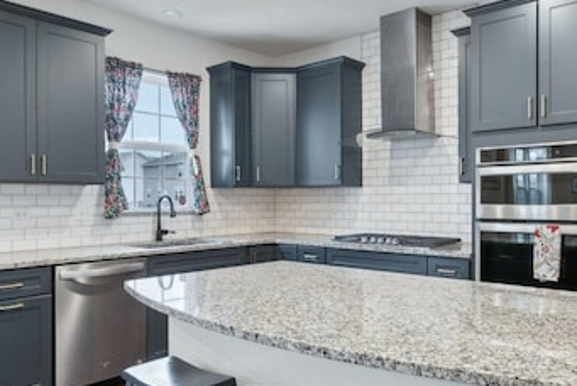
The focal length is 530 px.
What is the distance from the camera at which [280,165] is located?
4.85m

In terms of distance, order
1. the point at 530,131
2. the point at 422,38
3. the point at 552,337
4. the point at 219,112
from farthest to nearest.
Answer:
the point at 219,112, the point at 422,38, the point at 530,131, the point at 552,337

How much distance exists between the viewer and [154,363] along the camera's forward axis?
208 centimetres

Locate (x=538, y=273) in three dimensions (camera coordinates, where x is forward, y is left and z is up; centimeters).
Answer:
(290, -141, -45)

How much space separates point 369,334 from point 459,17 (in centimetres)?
334

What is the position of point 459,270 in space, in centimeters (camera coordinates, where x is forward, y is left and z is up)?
(342, -112, -50)

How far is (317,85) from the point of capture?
4.72 meters

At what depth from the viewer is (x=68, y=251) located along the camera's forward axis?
3.79m

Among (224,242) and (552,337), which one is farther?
(224,242)

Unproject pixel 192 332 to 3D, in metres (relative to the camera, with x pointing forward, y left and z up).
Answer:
(2.16, 0.38, -0.56)

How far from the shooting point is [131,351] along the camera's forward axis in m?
3.67

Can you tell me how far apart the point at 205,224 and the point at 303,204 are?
39.2 inches

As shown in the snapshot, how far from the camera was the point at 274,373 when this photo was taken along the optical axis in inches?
70.9

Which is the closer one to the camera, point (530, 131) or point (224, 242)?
point (530, 131)

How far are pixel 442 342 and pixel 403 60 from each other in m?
3.14

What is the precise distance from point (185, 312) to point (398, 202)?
3.07m

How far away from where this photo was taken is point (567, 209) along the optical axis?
2872 mm

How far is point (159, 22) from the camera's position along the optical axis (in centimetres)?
452

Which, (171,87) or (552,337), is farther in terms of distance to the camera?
(171,87)

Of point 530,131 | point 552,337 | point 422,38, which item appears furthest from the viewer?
point 422,38

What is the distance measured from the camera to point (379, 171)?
4.67 metres

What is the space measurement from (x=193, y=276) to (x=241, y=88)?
2708 mm

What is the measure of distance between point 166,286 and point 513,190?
81.9 inches
